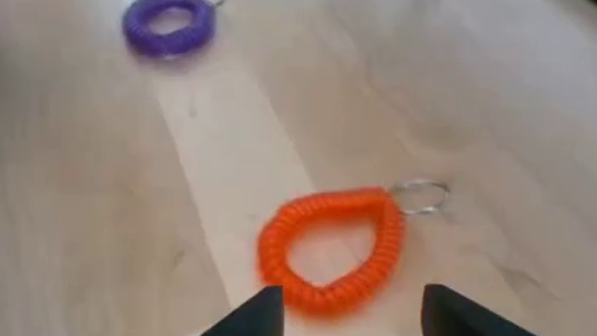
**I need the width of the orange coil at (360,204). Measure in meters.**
I'd estimate 0.050m.

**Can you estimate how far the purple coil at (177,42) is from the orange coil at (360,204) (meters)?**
Roughly 0.135m.

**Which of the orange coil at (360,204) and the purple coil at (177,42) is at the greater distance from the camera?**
My answer is the purple coil.

